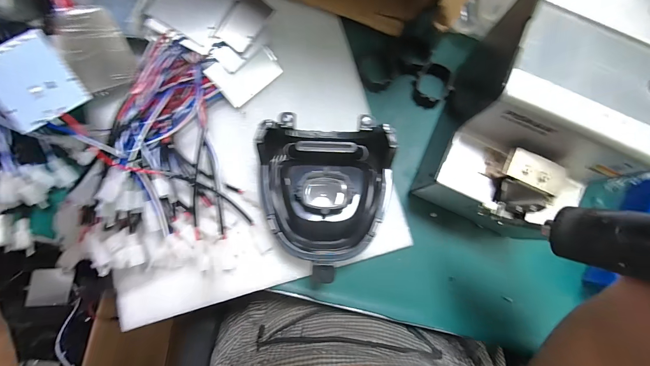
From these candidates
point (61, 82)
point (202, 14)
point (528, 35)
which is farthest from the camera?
point (202, 14)

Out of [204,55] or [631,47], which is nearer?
[631,47]

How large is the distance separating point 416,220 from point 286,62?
0.779 feet

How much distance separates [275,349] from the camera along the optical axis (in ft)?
0.991

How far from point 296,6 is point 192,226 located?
275 mm

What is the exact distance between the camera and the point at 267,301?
430 mm

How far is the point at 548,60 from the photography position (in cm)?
20.5

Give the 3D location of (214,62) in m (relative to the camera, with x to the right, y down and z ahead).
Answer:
(-0.117, -0.128, 0.312)

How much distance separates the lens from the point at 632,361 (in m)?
0.168

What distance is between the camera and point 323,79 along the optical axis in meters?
0.352

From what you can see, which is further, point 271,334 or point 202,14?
point 271,334

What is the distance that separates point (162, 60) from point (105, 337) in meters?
0.571

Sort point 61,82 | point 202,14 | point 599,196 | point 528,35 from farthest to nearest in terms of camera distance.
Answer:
1. point 599,196
2. point 202,14
3. point 61,82
4. point 528,35

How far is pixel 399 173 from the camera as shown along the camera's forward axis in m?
0.343

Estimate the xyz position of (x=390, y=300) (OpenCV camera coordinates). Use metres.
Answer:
(0.072, 0.129, 0.323)

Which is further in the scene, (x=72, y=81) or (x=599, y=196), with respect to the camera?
(x=599, y=196)

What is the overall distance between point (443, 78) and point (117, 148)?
350 mm

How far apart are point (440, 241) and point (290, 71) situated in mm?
264

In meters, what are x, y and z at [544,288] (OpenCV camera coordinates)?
(0.225, 0.108, 0.301)

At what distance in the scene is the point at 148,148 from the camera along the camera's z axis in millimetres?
289

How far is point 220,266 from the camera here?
0.988 ft

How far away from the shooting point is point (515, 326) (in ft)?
1.029
